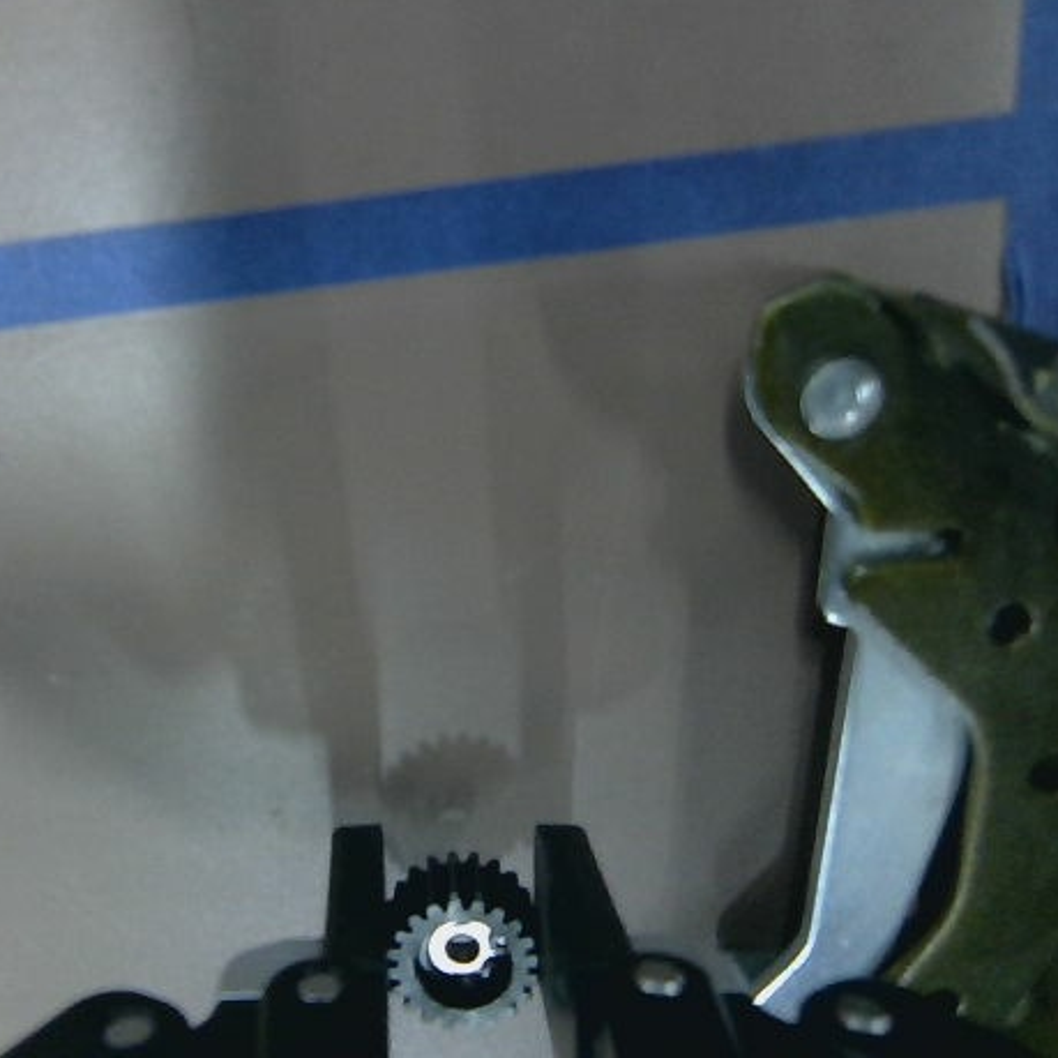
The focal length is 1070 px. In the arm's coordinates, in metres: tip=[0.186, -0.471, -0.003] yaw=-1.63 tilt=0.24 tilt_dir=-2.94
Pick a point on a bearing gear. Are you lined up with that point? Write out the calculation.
Bearing gear: pixel (464, 955)
Going straight down, the gripper lands at: (458, 892)
Offset right in the image: about -0.001 m
Offset up in the image: about 0.000 m
Image right, in the arm's axes = (cos(yaw), sin(yaw)) = (cos(-1.63), sin(-1.63)) = (-0.059, -0.998)
Image up, in the arm's axes = (-sin(yaw), cos(yaw)) = (0.998, -0.059)
Move = offset right * image right + offset up * image up = -0.001 * (-0.059, -0.998) + 0.000 * (0.998, -0.059) = (0.000, 0.001) m
Goal = tip + move = (0.186, -0.471) + (0.000, 0.001) = (0.186, -0.470) m
Length of the move = sqrt(0.000^2 + 0.001^2) = 0.001 m
Lined up (within 0.02 m)? 0.001 < 0.02, so yes
